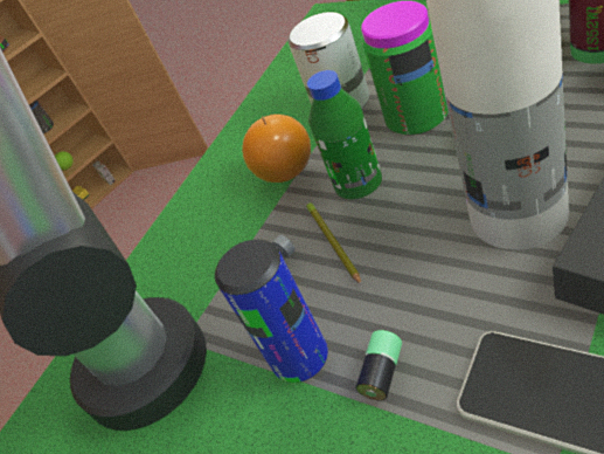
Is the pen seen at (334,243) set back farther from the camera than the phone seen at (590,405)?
yes

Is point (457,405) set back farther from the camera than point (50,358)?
no

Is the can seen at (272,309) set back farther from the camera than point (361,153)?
no

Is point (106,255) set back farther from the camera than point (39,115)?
no

